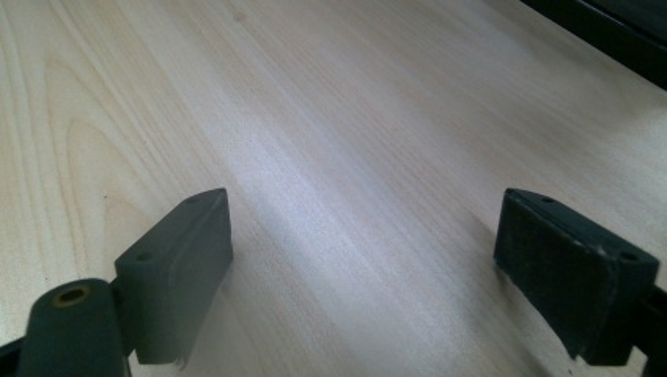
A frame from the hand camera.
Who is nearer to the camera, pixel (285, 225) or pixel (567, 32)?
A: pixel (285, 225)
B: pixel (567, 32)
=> A
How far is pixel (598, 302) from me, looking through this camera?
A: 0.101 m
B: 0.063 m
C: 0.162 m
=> B
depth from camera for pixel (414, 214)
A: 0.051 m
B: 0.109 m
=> B
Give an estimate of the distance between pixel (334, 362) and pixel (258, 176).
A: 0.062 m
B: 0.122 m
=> A
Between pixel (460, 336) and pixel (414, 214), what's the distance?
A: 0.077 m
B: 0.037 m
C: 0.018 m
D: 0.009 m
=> B
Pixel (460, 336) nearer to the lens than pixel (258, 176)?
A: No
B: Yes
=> B
